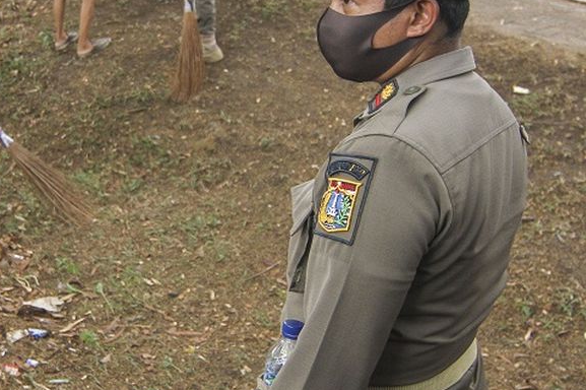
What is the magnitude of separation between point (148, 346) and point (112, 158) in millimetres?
2210

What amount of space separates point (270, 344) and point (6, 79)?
3924mm

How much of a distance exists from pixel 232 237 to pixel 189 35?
177 centimetres

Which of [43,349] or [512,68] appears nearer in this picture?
[43,349]

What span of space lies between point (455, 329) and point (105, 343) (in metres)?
2.80

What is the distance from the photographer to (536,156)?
5.39m

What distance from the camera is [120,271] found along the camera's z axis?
4.93 metres

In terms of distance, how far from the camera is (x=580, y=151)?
5.37 meters

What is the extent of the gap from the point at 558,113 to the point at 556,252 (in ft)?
3.95

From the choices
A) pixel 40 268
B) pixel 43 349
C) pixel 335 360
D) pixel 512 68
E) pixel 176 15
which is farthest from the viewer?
pixel 176 15

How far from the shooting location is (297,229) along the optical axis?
178 cm

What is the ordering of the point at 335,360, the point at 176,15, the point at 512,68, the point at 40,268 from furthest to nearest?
1. the point at 176,15
2. the point at 512,68
3. the point at 40,268
4. the point at 335,360

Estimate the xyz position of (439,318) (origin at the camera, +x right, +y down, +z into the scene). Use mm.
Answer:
(272, 232, 1710)

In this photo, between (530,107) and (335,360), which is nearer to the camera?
(335,360)

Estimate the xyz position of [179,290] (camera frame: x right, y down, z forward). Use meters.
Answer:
(-0.64, 0.54, 4.83)

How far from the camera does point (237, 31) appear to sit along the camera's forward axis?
6971 mm

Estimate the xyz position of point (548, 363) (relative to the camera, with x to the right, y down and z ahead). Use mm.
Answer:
(1164, 772, 4254)

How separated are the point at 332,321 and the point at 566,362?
300cm

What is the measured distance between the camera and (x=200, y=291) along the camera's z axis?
4826mm

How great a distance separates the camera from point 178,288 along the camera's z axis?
4847 millimetres

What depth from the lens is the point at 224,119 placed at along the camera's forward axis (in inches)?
245

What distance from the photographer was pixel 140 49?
22.7ft
